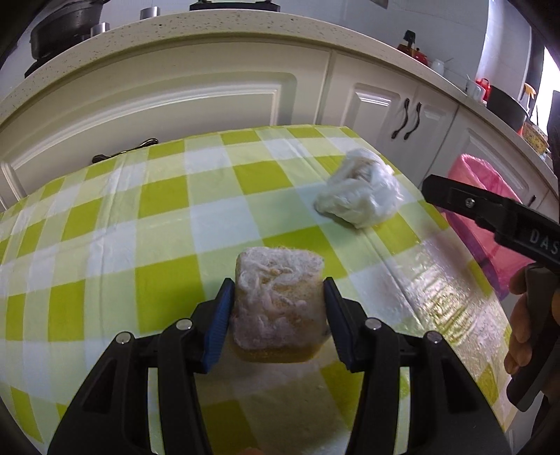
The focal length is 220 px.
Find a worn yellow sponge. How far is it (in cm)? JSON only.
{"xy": [278, 301], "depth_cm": 10.3}
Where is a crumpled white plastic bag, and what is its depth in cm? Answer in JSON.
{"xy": [361, 196], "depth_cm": 16.7}
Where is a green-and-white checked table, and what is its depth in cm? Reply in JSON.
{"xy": [140, 224], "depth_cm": 18.0}
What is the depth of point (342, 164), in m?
0.195
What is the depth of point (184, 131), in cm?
31.0
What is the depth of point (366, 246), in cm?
19.4
